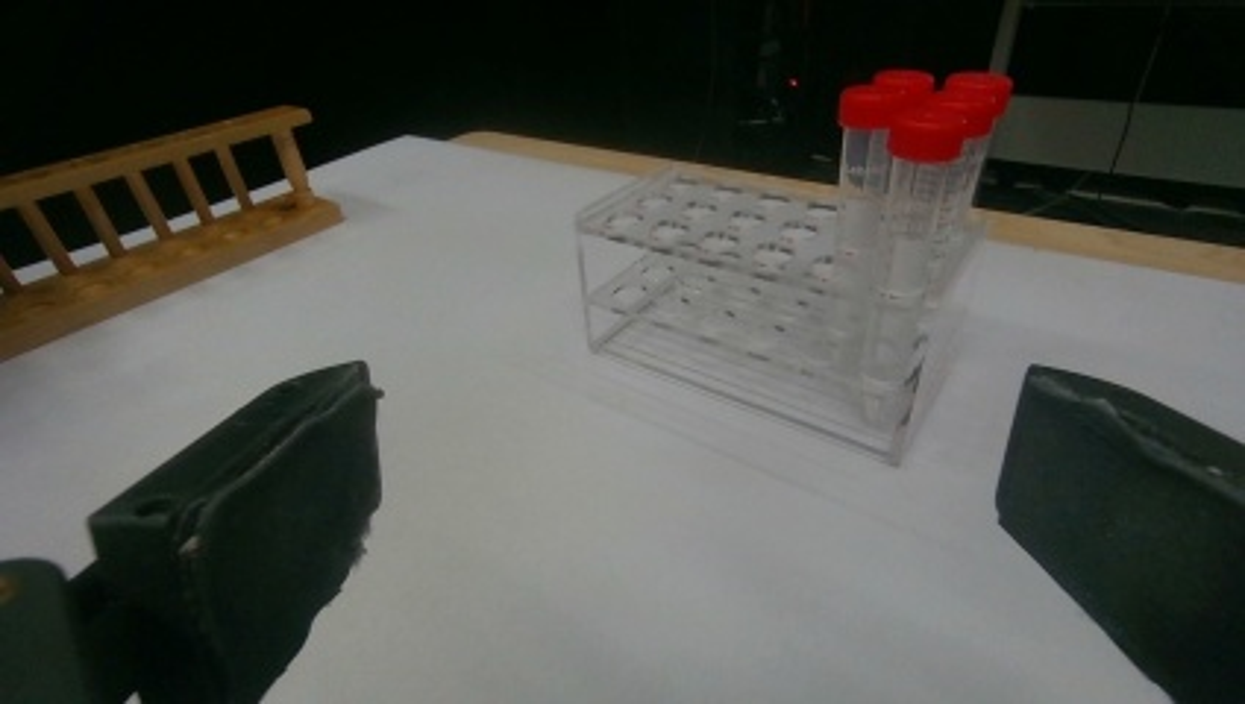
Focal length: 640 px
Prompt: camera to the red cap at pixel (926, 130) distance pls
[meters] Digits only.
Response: 0.185

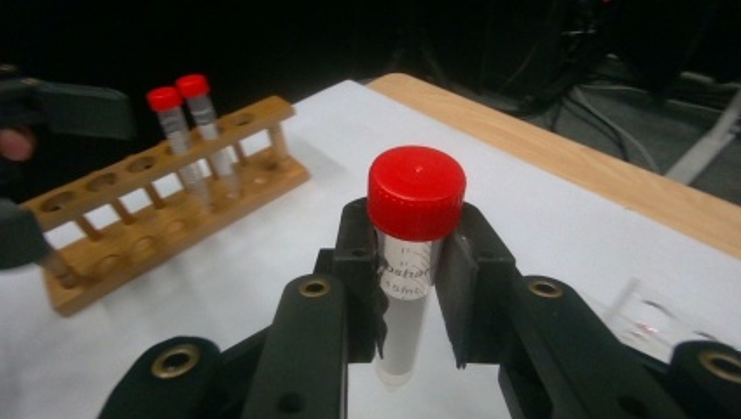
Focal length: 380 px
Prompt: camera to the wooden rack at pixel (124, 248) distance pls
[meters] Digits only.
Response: 0.330

